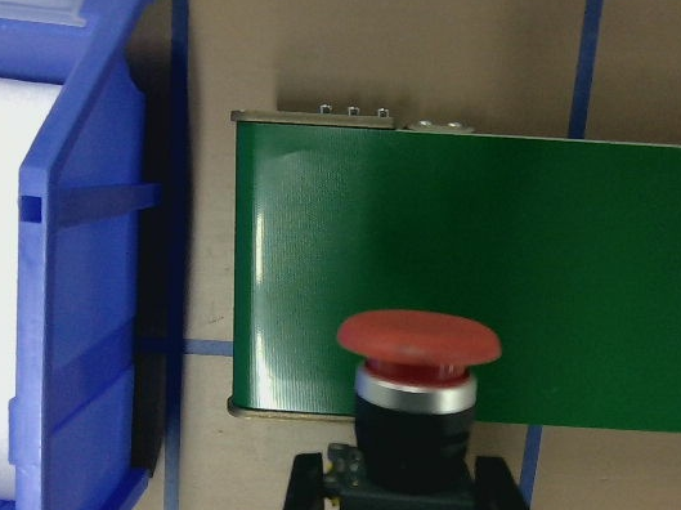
the depth at the spot at pixel 636,466? Roughly is fine.
About 39 cm

quick check: the spot at pixel 532,497 or the spot at pixel 419,290 closer to cam?
The spot at pixel 419,290

Where along the depth axis is the spot at pixel 138,420, counting from the camera? Roughly is fine.
About 40 cm

Tell me how far into the scene the spot at pixel 289,94 sits, measured from the camera. Roughly is fine.
About 36 cm

